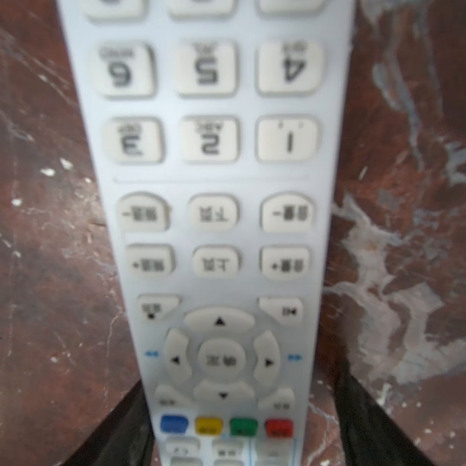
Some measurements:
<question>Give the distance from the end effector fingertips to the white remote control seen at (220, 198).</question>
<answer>Approximately 7.2 centimeters.</answer>
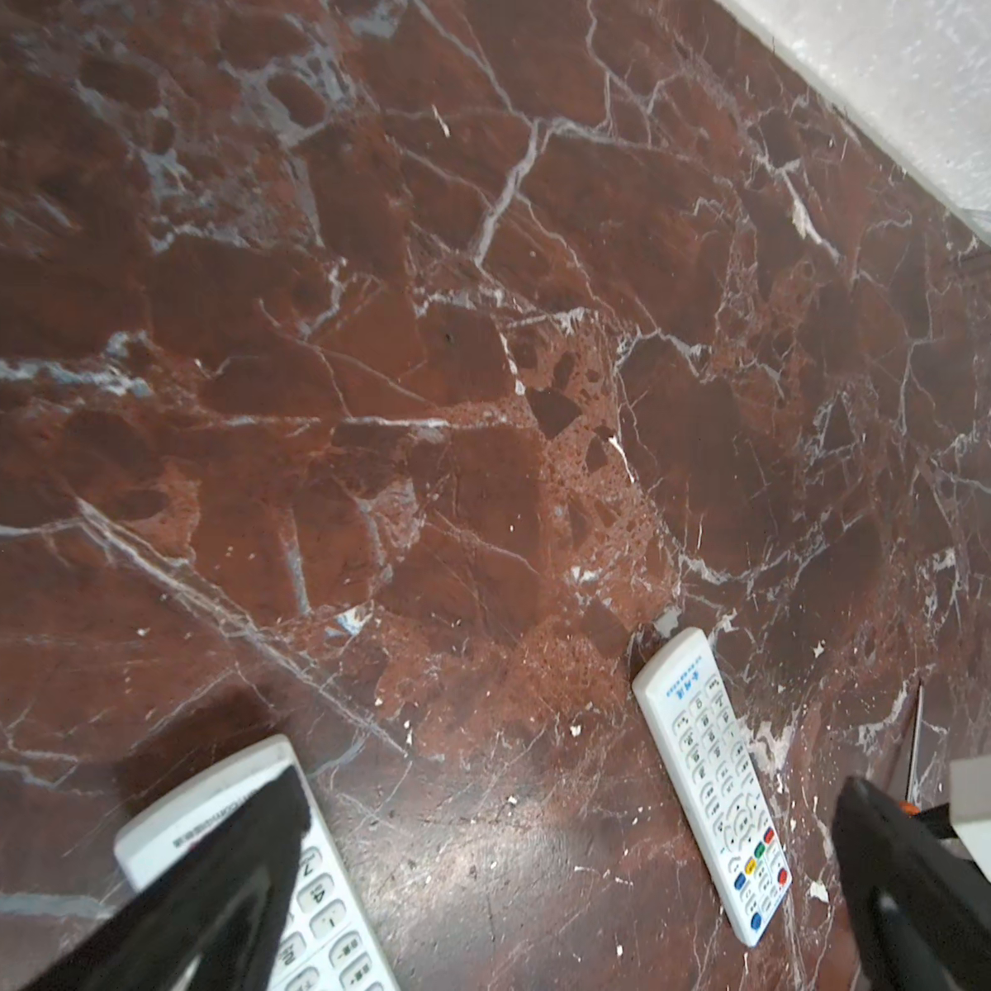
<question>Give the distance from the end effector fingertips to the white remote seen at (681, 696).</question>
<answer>Approximately 20.7 centimeters.</answer>
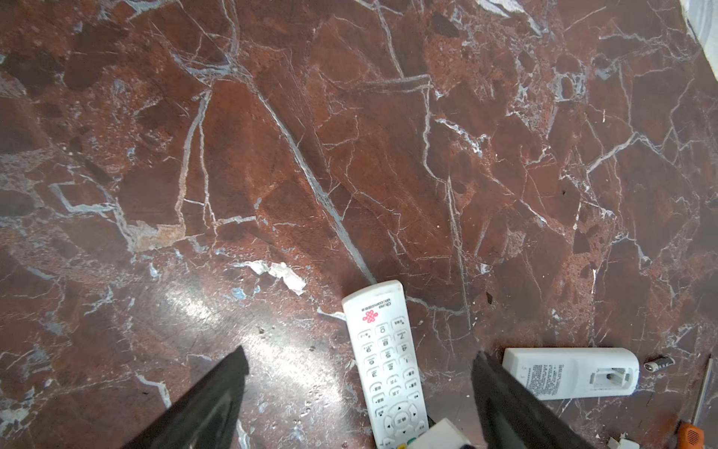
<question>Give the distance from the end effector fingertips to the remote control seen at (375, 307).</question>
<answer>Approximately 10.7 centimeters.</answer>
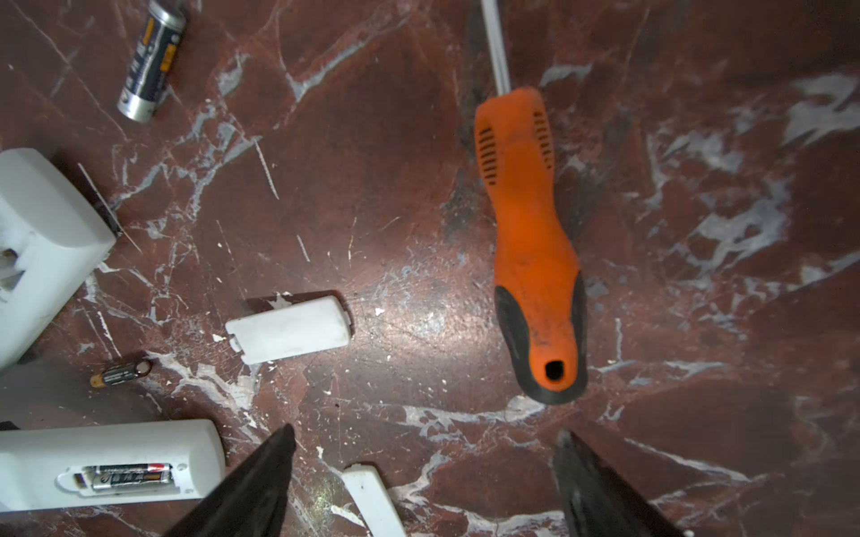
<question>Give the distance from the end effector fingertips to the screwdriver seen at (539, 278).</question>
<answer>Approximately 6.2 centimeters.</answer>
